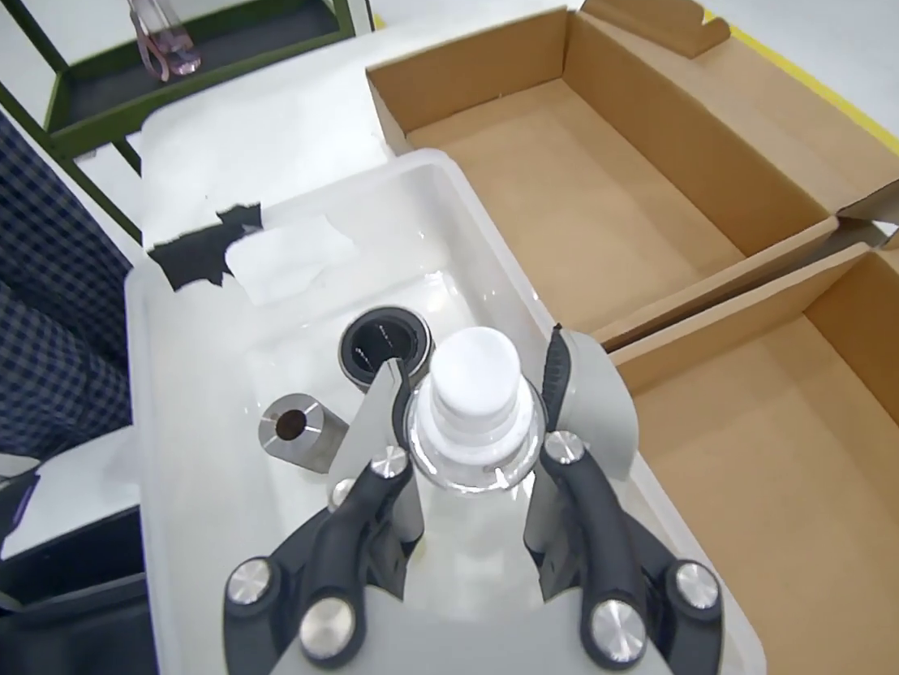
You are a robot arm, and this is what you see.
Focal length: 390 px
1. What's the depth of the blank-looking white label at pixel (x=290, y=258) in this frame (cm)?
24.8
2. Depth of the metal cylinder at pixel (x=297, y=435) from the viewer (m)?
0.226
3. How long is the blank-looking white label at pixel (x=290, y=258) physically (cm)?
7.4
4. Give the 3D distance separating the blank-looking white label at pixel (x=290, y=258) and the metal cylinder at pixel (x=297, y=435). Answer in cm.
11.3
